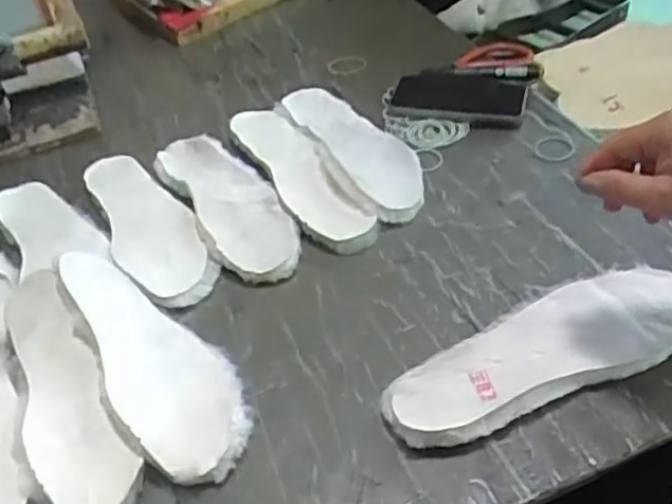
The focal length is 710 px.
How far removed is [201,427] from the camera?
0.55 m

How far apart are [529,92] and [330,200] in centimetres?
28.9

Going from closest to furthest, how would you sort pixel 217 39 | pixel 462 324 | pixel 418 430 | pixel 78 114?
pixel 418 430 → pixel 462 324 → pixel 78 114 → pixel 217 39

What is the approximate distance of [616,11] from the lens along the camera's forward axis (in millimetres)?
1052

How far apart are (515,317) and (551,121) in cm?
32.3

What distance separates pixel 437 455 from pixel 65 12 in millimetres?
777

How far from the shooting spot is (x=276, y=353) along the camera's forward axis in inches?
24.05

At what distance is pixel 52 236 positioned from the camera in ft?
2.54

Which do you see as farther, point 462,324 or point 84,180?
point 84,180

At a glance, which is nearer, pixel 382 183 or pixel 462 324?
pixel 462 324

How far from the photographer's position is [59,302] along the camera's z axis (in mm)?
642

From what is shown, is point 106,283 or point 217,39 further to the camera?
point 217,39

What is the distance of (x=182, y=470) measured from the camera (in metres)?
0.52

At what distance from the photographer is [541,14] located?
1052 mm

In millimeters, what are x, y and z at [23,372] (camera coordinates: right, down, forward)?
(-269, 104, 614)

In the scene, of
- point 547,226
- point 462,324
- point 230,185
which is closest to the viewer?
point 462,324

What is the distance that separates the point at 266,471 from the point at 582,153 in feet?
1.57

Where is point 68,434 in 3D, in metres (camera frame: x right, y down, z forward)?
(-0.206, 0.140, 0.546)

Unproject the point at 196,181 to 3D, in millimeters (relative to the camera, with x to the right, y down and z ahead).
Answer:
(-151, -76, 770)

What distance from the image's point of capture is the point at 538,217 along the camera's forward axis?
695 millimetres

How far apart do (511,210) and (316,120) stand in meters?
0.25

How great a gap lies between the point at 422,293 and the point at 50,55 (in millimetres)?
633

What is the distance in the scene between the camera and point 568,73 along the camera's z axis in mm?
882
